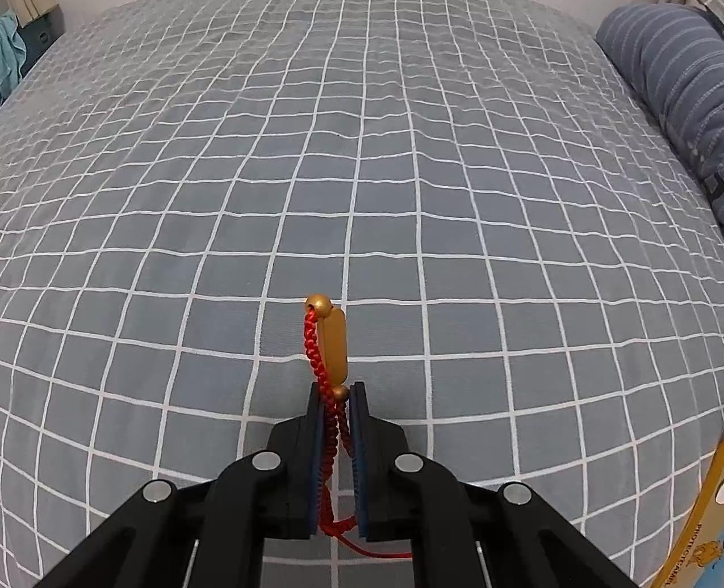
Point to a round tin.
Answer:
[718, 535]

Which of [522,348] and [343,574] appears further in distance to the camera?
[522,348]

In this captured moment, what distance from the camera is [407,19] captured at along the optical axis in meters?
0.481

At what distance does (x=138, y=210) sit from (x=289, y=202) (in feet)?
0.429

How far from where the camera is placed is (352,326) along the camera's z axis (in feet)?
0.667

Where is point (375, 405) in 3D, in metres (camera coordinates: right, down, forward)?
(0.008, 0.059, 0.178)

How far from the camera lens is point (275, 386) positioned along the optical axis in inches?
7.04

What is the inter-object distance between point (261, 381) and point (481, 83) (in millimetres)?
457

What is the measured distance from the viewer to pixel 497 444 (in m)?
0.168

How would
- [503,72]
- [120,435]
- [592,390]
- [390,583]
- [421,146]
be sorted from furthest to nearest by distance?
[503,72] > [421,146] > [592,390] > [120,435] > [390,583]

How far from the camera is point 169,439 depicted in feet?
0.515

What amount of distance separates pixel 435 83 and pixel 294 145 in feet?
0.730

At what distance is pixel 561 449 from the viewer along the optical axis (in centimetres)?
16.6

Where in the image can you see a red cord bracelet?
[331,431]

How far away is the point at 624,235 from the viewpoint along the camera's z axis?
0.893 feet

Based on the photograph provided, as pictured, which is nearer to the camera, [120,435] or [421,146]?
[120,435]

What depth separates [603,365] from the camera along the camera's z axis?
196 millimetres

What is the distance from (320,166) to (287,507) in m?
0.266

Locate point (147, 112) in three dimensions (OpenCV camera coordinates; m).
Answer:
(-0.263, -0.232, 0.333)
